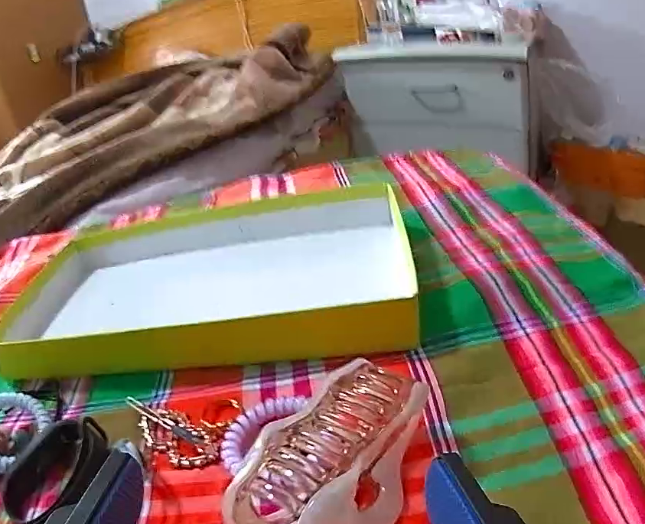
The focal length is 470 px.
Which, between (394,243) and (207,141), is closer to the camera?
(394,243)

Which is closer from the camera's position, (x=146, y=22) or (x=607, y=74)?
(x=607, y=74)

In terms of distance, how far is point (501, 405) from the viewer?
0.650ft

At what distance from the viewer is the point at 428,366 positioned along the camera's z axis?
0.226 meters

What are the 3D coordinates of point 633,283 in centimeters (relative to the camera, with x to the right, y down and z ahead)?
(20.2, 0.5, 25.7)

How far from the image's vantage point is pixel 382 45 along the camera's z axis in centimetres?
92.9

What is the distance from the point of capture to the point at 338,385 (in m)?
0.167

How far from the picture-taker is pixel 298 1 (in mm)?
1293

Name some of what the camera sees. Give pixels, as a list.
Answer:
- gold chain (174, 443)

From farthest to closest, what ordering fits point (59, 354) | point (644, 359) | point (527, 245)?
point (527, 245) → point (59, 354) → point (644, 359)

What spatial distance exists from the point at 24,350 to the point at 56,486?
99mm

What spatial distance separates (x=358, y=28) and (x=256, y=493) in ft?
4.391

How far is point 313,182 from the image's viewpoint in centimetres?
45.3

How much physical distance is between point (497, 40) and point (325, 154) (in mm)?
458

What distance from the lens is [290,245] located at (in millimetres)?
353

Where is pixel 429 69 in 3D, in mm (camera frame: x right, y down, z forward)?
(214, -387, 866)

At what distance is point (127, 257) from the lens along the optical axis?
14.82 inches

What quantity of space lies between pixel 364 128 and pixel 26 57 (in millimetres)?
1644
